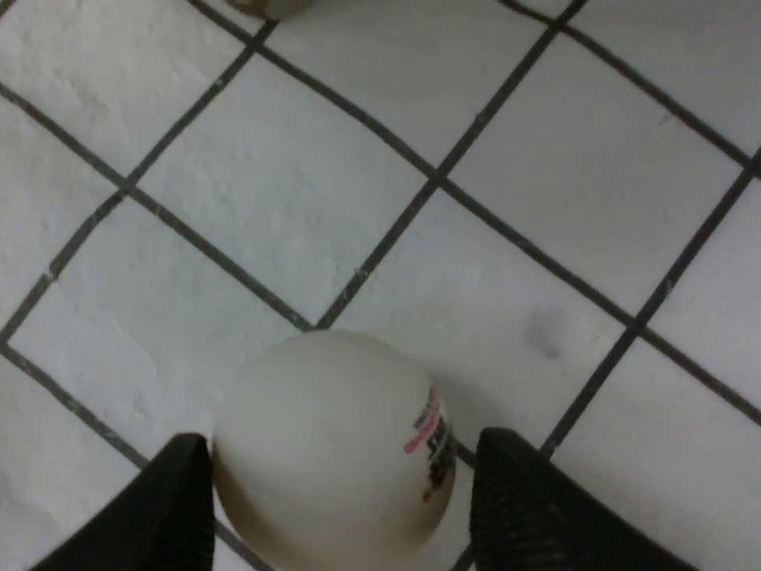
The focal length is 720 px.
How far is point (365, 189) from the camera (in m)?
0.144
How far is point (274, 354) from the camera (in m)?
0.120
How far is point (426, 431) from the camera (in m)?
0.114
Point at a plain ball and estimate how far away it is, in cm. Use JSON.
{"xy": [331, 433], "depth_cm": 10.9}
